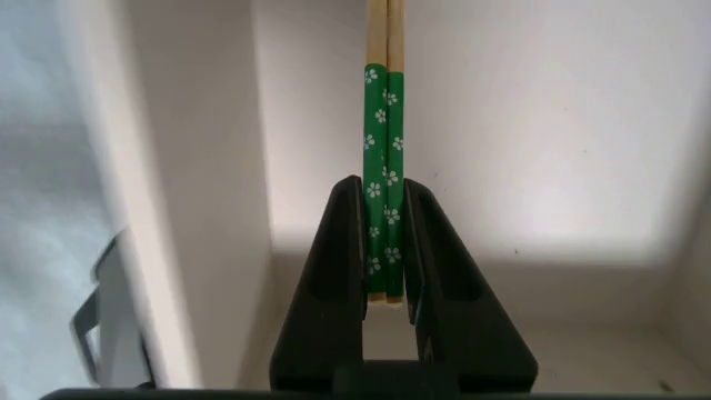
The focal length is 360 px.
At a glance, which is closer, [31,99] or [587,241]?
[587,241]

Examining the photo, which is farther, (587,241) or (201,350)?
(587,241)

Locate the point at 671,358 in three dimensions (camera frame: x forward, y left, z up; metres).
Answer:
(0.270, -0.236, -0.118)

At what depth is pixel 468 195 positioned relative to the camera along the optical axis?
279mm

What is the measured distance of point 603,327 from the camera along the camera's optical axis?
0.306 meters

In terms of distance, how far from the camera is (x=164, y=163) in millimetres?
137

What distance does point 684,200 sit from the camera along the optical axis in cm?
27.1

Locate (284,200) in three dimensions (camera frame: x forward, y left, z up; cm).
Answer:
(28.3, 5.5, -0.1)

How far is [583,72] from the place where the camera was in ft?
0.804

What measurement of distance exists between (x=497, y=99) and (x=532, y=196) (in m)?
0.080

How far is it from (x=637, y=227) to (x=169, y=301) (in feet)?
1.067

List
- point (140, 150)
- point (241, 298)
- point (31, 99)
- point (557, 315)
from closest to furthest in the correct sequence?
1. point (140, 150)
2. point (241, 298)
3. point (557, 315)
4. point (31, 99)

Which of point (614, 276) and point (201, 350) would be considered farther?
point (614, 276)

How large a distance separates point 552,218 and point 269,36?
24.7 cm

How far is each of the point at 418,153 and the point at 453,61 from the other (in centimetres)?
6.7

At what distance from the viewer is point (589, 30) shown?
0.236 metres

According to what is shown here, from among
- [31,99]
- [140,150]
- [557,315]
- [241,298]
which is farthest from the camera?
[31,99]

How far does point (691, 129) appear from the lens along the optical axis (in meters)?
0.255

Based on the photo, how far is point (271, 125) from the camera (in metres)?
0.261

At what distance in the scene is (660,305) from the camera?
295mm

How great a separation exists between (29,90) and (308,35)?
0.679 metres

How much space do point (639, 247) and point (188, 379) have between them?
0.328 metres

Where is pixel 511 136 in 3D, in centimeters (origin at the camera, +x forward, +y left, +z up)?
(26.2, -11.3, 4.6)
